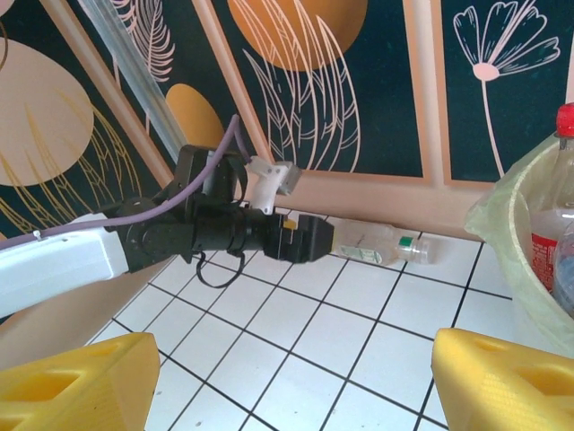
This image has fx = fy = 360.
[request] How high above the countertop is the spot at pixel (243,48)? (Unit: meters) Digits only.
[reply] 0.357
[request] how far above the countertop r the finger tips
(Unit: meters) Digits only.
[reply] 0.389
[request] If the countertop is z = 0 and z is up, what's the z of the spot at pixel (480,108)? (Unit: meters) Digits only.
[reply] 0.228
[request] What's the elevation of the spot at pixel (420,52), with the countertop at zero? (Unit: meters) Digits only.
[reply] 0.309
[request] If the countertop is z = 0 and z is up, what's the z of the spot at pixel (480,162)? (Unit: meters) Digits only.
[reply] 0.145
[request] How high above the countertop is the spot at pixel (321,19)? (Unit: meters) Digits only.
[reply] 0.373
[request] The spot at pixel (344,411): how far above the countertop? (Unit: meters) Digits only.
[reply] 0.000
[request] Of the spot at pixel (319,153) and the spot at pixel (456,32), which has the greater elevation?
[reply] spot at pixel (456,32)
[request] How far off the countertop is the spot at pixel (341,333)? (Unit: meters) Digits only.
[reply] 0.000
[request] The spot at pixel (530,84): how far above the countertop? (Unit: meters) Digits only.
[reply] 0.256
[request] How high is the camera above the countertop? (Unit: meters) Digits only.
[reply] 0.470
